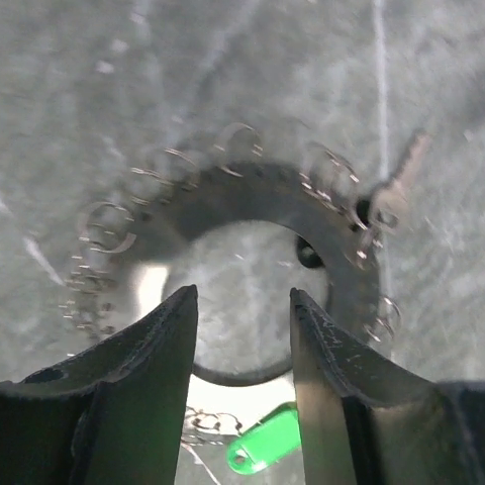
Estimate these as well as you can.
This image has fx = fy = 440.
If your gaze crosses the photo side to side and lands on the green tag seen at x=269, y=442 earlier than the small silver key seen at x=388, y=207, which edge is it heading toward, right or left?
right
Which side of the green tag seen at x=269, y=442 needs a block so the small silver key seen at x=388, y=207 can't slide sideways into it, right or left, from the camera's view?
right
